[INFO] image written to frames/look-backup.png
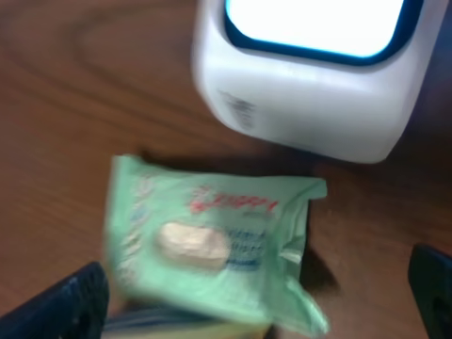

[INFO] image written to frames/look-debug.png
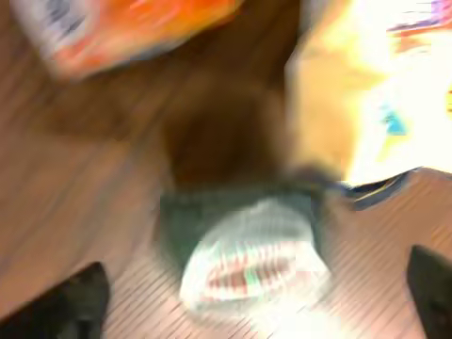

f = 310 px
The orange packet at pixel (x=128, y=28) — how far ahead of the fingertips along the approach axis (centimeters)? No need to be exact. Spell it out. Five centimetres
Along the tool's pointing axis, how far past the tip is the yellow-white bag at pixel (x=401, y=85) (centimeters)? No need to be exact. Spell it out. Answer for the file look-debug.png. Five centimetres
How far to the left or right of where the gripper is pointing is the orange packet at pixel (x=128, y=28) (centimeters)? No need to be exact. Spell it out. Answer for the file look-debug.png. Left by four centimetres
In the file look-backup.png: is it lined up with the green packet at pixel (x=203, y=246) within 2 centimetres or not No
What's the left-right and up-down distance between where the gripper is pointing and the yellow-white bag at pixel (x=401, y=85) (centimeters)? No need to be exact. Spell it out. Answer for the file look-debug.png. Right by six centimetres and up by five centimetres
